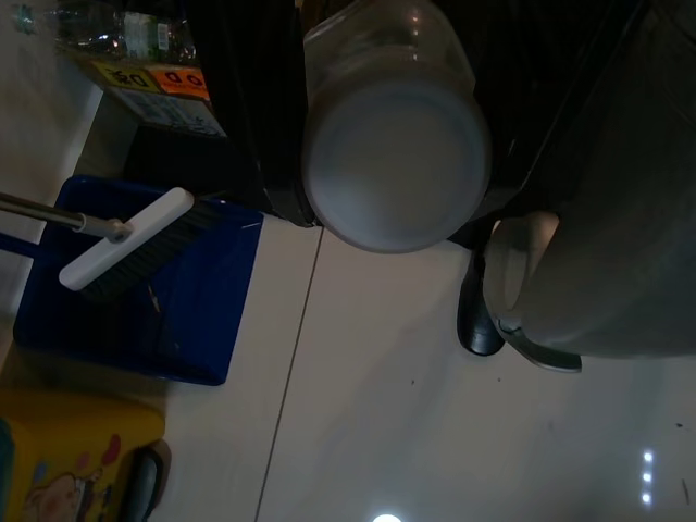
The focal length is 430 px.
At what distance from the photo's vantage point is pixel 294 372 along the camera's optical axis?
1.863 feet

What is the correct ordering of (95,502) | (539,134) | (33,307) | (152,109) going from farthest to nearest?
1. (152,109)
2. (33,307)
3. (95,502)
4. (539,134)

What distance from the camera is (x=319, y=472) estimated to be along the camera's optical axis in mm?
541

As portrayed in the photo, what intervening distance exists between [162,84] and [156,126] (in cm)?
15.3

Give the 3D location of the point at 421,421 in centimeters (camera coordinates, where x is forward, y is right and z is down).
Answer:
(54.0, 9.2, 19.2)

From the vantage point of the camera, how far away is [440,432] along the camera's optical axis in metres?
0.536

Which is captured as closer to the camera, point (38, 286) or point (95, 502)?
point (95, 502)

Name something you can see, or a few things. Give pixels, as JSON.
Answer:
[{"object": "clear jar", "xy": [394, 152]}]

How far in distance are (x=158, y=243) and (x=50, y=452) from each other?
0.261m

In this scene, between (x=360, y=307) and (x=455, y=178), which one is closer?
(x=455, y=178)

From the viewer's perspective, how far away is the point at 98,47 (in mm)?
449

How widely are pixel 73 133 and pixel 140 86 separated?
0.114 metres

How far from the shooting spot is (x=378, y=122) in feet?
0.232

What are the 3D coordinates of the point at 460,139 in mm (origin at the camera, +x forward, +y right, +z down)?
(71, 19, -21)

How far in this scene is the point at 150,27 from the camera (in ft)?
1.430

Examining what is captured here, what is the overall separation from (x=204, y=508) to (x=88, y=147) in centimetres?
49.0

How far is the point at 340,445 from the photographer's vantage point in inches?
21.43

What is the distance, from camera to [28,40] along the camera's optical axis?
45.9 centimetres
